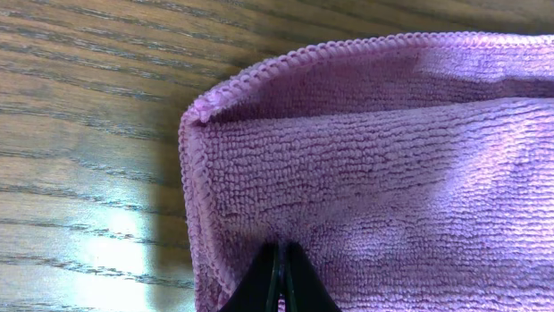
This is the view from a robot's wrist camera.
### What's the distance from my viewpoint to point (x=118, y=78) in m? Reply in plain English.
The depth is 0.083 m.

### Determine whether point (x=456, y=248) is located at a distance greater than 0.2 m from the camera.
no

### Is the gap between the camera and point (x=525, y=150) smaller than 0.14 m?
yes

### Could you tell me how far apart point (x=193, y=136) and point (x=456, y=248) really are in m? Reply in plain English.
Straight line: 0.089 m.

